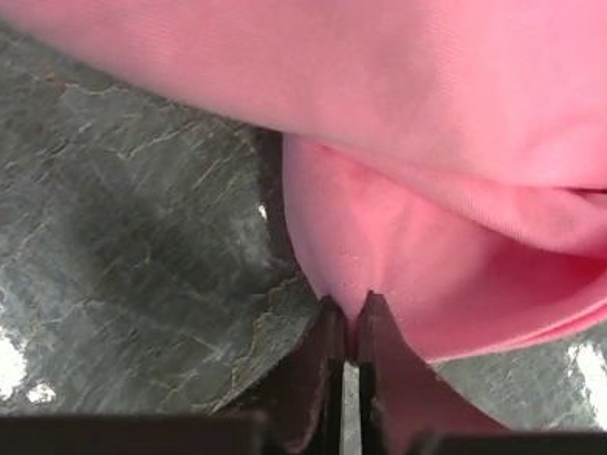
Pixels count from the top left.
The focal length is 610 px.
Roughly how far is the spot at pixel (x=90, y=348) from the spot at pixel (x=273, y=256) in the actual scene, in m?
Around 0.046 meters, point to point.
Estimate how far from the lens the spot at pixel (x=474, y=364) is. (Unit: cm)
The camera is 17.0 centimeters from the spot at pixel (x=474, y=364).
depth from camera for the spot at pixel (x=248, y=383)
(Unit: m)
0.152 meters or so.
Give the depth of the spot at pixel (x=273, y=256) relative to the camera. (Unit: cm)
The spot at pixel (x=273, y=256) sits about 15.0 centimeters away.
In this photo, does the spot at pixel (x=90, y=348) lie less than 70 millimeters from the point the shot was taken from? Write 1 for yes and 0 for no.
0
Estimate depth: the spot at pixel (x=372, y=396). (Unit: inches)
Depth: 3.4 inches.
